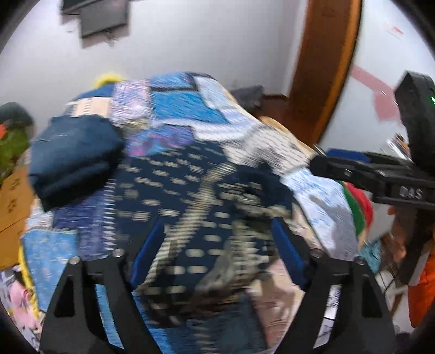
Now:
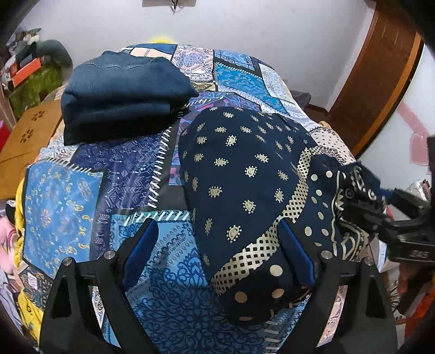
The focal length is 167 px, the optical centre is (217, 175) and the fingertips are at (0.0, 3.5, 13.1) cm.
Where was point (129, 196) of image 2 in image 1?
[95, 244]
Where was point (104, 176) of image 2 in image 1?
[77, 232]
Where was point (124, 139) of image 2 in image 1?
[83, 197]
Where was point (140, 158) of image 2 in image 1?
[95, 212]
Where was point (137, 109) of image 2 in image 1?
[82, 173]
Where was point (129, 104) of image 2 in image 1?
[75, 171]
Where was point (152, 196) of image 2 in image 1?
[108, 242]
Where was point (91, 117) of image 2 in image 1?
[53, 189]
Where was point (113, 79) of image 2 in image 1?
[59, 153]
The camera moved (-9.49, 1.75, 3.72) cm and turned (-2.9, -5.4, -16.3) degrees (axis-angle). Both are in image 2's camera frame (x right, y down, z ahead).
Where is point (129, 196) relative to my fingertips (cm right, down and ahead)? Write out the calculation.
In image 1: (95, 244)
Lens distortion: too large to triangulate
Depth ≈ 20.5 cm
Right of the camera ≈ -12.1 cm
Down from the camera ≈ 2.8 cm
Offset = (right, down, depth) − fingertips = (-12.1, 2.8, 20.5) − (0.0, 3.5, 13.1) = (-12.1, -0.7, 7.4) cm
If I closed now, would that point be between the fingertips? no
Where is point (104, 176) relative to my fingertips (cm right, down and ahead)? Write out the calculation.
In image 1: (77, 232)
Lens distortion: too large to triangulate
Depth ≈ 21.9 cm
Right of the camera ≈ -17.8 cm
Down from the camera ≈ 0.1 cm
Offset = (right, down, depth) − fingertips = (-17.8, 0.1, 21.9) − (0.0, 3.5, 13.1) = (-17.8, -3.4, 8.8) cm
If I closed now, would that point be between the fingertips? no
